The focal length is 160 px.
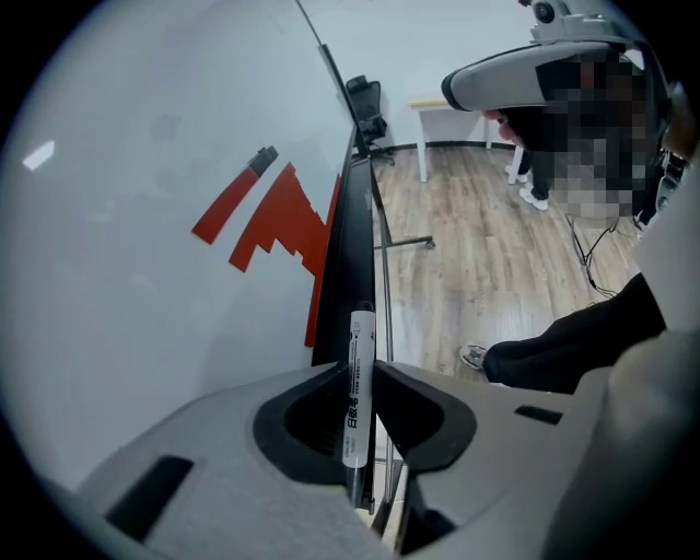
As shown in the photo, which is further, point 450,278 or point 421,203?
point 421,203

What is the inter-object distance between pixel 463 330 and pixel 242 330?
3.218ft

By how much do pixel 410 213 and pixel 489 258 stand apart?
679 mm

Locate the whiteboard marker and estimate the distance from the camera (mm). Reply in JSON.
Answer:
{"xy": [360, 335], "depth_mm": 104}

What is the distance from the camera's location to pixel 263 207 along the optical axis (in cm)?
9.5

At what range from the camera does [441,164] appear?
1474 millimetres

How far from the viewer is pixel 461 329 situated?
78.2 cm

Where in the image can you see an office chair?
(366, 103)

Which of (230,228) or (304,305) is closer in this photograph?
(230,228)

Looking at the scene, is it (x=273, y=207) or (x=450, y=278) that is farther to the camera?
(x=450, y=278)

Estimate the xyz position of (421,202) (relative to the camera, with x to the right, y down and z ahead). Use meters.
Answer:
(0.565, -0.651, 1.277)

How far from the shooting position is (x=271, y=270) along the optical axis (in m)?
0.10

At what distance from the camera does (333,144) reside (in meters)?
0.23

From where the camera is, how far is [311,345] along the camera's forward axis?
0.12 m

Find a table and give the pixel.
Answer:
(422, 105)

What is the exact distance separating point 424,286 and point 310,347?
3.118ft

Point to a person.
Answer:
(591, 131)

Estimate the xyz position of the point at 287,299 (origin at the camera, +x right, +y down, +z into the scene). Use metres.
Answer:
(-0.046, 0.013, 0.107)

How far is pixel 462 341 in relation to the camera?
75.3 cm

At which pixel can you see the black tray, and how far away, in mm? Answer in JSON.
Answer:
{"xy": [353, 246], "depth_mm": 167}

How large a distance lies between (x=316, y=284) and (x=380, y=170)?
6.665ft

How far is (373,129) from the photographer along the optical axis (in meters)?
1.47
